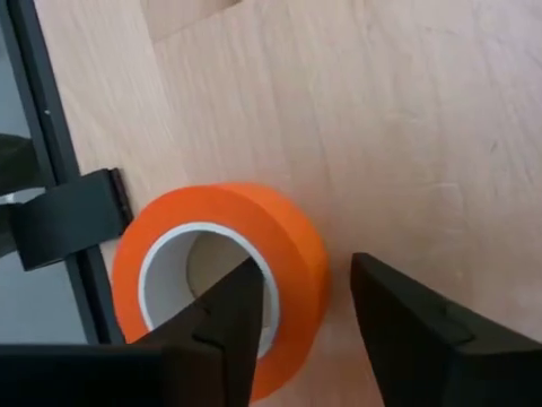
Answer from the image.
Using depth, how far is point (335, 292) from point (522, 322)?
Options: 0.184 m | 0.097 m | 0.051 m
0.051 m
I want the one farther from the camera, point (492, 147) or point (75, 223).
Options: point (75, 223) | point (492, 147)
point (75, 223)
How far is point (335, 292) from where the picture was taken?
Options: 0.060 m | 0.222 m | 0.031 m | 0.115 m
0.115 m
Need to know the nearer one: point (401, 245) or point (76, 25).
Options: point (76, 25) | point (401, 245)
point (401, 245)
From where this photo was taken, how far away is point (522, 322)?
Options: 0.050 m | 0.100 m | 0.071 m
0.100 m
